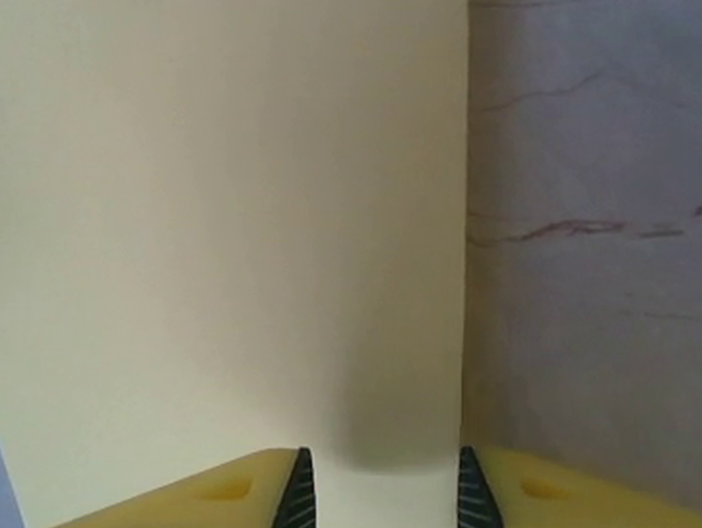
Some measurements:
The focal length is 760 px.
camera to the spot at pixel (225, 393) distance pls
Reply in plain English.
Judging by eye, the spot at pixel (225, 393) is 12.0 centimetres from the camera.
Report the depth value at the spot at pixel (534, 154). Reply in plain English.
The spot at pixel (534, 154) has a depth from the camera of 7.3 centimetres.
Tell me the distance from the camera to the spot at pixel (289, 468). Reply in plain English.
From where the picture was taken, the spot at pixel (289, 468) is about 8.4 centimetres away.
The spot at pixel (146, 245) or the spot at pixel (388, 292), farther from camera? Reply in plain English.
Comparing the spot at pixel (146, 245) with the spot at pixel (388, 292), the object at greater depth is the spot at pixel (146, 245).
